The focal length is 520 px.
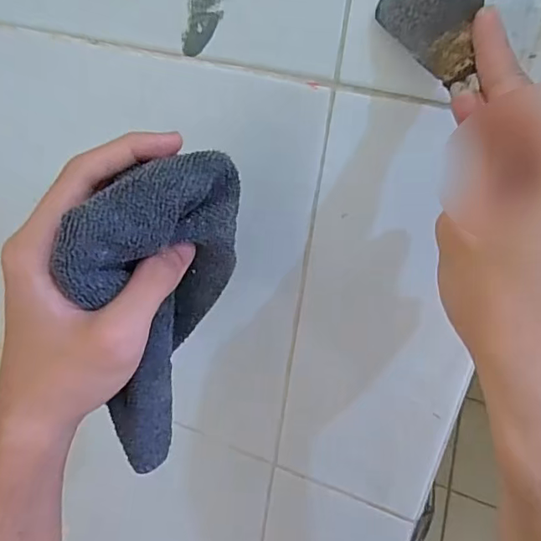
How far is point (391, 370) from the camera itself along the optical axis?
344mm

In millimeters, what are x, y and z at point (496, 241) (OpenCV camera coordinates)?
(76, -10, 176)

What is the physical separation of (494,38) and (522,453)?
0.16 meters

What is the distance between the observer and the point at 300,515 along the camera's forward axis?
0.44m

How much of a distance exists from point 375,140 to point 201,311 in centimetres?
13.7

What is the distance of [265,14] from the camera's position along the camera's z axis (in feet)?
0.93

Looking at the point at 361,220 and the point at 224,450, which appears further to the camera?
the point at 224,450

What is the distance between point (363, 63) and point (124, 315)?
17.4 centimetres

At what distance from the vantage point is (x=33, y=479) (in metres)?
0.24

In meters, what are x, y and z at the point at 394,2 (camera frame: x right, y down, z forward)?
(0.060, -0.130, 0.253)

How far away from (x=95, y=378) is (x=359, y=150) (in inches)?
7.20

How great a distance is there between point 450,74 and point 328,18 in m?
0.07

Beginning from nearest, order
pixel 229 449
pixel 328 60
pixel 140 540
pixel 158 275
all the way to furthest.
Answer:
pixel 158 275, pixel 328 60, pixel 229 449, pixel 140 540

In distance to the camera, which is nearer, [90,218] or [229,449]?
[90,218]

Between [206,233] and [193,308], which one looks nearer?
[206,233]

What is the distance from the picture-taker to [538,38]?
0.24 metres

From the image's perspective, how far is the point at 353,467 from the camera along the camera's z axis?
0.39m

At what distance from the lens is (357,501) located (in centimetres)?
40.5

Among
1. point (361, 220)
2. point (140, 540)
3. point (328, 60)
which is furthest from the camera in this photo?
point (140, 540)

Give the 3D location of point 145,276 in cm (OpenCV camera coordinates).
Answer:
(-5.6, 0.3, 23.5)

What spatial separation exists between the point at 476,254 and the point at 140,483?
70.3 cm

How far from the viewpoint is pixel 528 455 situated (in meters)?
0.17

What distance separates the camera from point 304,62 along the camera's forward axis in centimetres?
28.5
